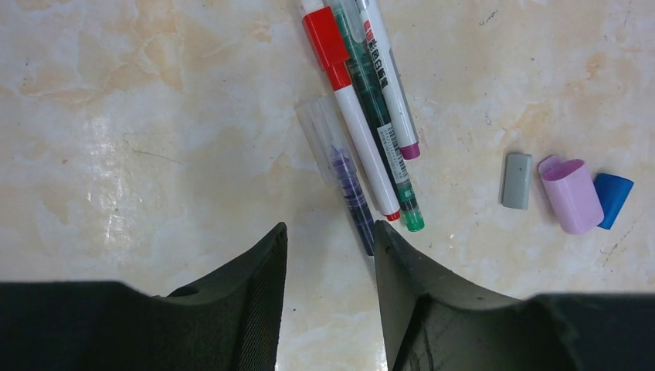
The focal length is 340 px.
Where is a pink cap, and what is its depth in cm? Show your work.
Location: (567, 181)
Endpoints: (558, 157), (586, 231)
Apparent size = √((586 - 558)² + (231 - 157)²) = 79 px
Actual size ≈ 4.4 cm
Distance from the camera = focal length × actual size / apparent size = 340 × 4.4 / 79 = 18.9 cm
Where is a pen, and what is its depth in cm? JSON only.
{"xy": [321, 28], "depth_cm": 14.2}
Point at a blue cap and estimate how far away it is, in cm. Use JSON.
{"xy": [612, 185], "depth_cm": 19.3}
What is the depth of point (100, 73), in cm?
13.9
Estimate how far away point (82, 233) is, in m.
0.150
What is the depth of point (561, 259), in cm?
21.0
